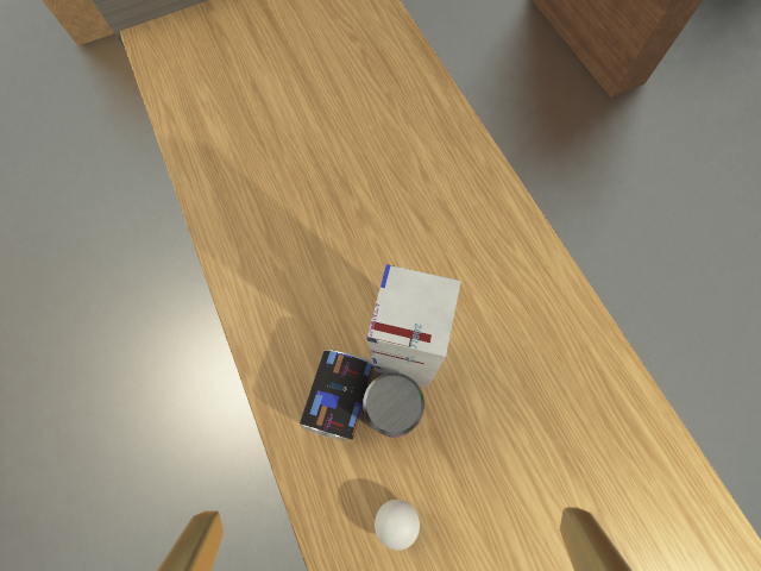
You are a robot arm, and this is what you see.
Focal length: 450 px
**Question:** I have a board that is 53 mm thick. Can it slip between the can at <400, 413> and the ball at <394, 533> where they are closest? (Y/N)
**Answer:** Y

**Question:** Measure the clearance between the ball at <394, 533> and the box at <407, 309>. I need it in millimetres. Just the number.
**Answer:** 149

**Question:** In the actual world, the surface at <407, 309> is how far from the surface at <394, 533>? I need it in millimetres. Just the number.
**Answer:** 293

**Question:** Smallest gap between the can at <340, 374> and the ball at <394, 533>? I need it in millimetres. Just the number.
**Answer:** 87

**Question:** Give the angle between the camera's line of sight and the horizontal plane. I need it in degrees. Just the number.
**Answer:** 70

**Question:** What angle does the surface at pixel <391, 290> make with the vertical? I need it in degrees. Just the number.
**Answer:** 90

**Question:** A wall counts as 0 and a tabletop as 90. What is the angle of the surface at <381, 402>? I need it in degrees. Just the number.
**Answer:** 90

